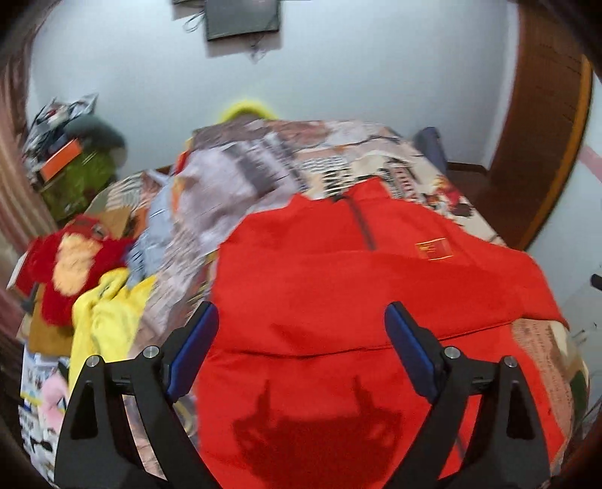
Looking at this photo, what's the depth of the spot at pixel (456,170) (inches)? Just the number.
63.4
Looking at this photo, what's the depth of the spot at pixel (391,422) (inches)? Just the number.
7.0
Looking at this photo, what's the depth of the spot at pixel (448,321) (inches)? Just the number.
10.1
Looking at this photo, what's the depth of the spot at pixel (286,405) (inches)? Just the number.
8.5
